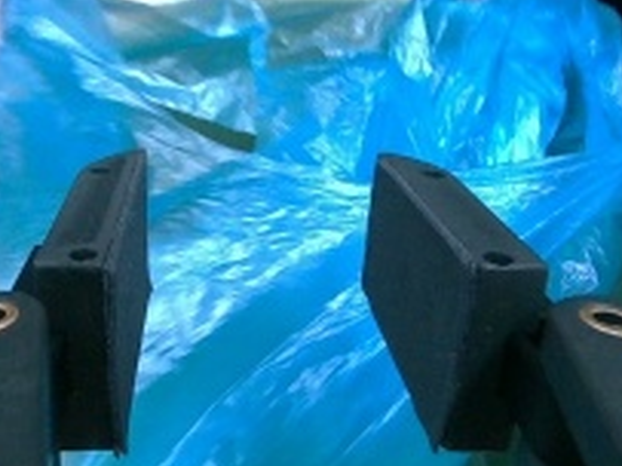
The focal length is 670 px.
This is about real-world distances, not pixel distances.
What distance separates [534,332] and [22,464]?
5.7 cm

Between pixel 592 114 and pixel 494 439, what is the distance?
162 mm

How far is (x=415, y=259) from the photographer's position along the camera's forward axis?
9.2 centimetres

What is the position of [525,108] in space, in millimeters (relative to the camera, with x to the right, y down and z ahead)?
(70, -42, 232)

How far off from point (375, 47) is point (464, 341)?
0.195 m

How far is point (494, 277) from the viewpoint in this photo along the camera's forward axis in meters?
0.077

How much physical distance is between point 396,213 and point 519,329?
25 millimetres

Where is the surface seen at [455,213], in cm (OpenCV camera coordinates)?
(1.8, -0.3, 8.9)

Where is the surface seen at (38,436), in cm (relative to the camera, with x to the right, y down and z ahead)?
(-2.2, 1.7, 5.2)

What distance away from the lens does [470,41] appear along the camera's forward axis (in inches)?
9.89

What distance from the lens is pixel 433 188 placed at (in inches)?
3.77

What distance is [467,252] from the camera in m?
0.080

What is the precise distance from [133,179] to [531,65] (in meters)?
0.184

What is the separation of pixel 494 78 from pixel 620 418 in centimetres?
19.6

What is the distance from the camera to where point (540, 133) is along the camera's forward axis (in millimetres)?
227

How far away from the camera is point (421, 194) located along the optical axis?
94 millimetres

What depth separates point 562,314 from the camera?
7.6 centimetres

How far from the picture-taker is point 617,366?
0.225 feet
